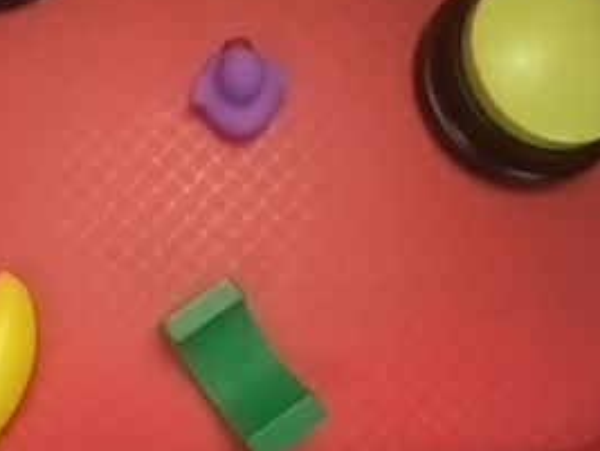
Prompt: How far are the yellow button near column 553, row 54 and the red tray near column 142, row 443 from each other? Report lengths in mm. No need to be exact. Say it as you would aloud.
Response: Two hundred five millimetres.

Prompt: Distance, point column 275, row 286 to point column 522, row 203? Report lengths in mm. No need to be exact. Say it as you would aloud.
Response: One hundred seven millimetres.

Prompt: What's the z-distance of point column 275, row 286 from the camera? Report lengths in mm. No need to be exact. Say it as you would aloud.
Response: Two hundred ninety-one millimetres.

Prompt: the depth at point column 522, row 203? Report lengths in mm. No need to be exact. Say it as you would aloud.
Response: Three hundred eighteen millimetres.

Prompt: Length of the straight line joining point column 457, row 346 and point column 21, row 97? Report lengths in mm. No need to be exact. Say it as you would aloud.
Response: One hundred ninety-seven millimetres.

